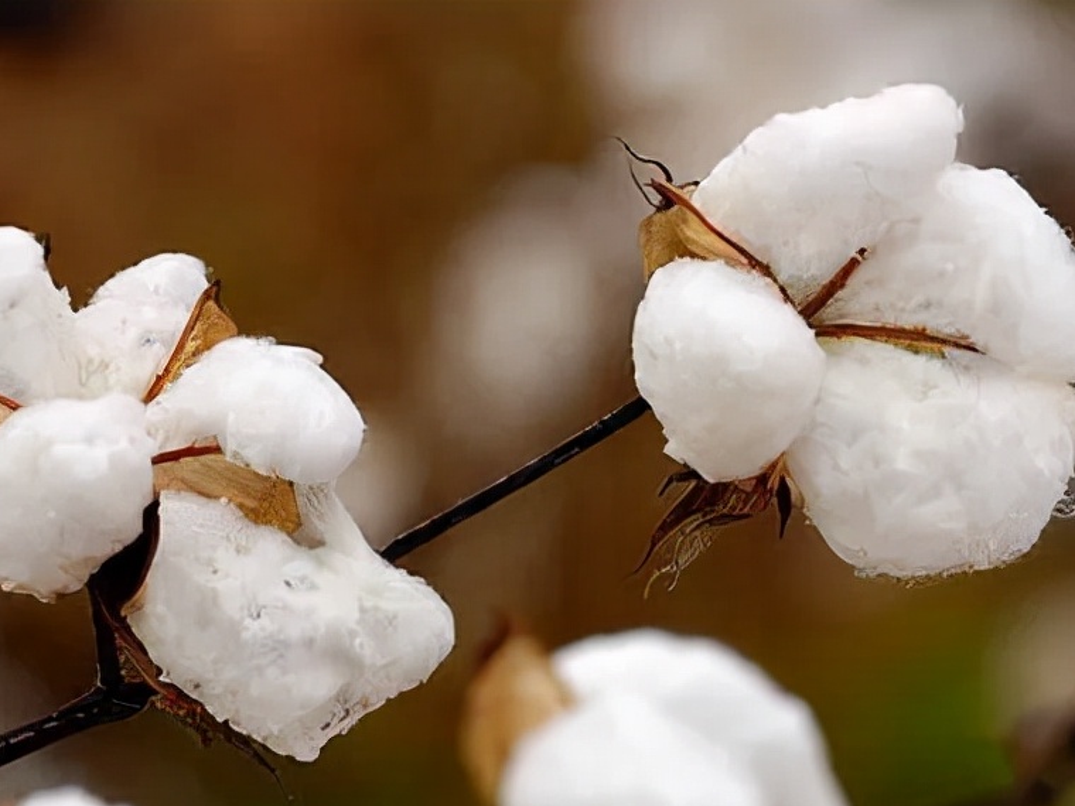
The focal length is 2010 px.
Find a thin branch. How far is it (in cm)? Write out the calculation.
Location: (515, 481)
Edge pixels: (382, 557), (645, 402)
Span in the image = √((645 − 382)² + (557 − 402)²) = 305 px
Real span ≈ 4.4 cm
Depth = focal length × real span ÷ span in the image = 2010 × 4.4 ÷ 305 = 29.0 cm
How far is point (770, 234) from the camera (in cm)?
29.1
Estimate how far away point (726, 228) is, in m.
0.293
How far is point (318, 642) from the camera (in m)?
0.272
